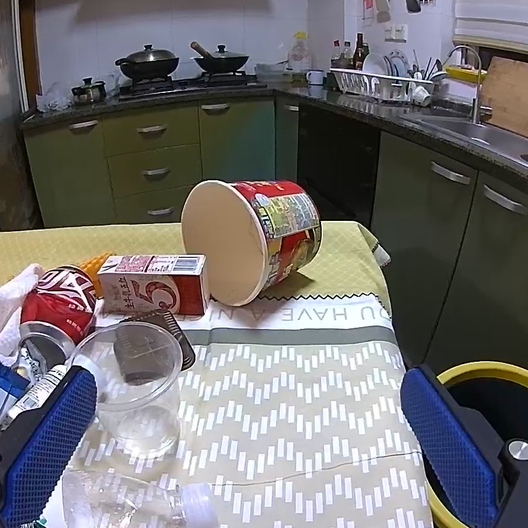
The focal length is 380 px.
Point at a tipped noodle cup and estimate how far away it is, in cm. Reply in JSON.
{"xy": [251, 240], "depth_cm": 35.6}
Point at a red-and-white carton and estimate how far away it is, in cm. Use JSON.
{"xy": [153, 284], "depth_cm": 37.5}
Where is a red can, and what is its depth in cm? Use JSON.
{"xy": [59, 301], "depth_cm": 32.1}
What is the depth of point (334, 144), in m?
1.351
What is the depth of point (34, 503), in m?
0.063
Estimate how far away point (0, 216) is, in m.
1.184
